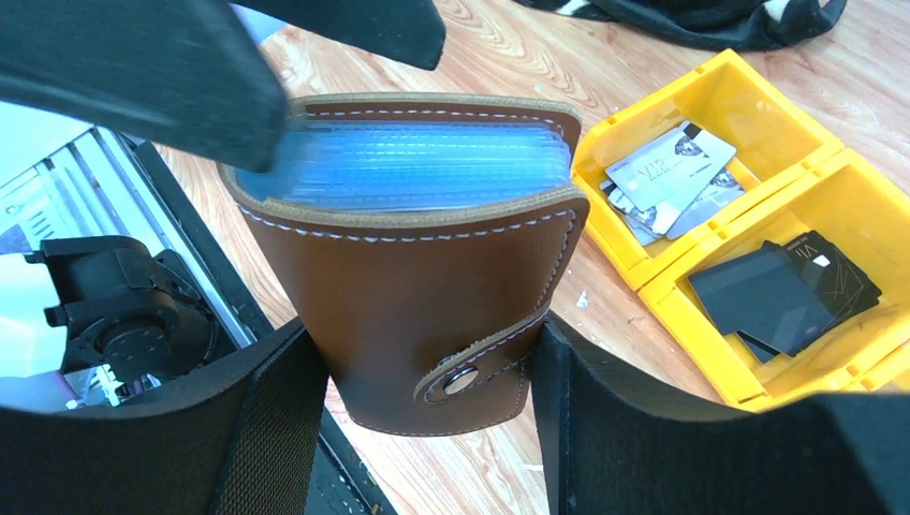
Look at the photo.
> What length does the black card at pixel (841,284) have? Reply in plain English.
The longest side of the black card at pixel (841,284) is approximately 0.072 m.
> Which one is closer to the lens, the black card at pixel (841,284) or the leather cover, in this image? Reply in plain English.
When the black card at pixel (841,284) and the leather cover are compared by distance to the camera, the closer is the leather cover.
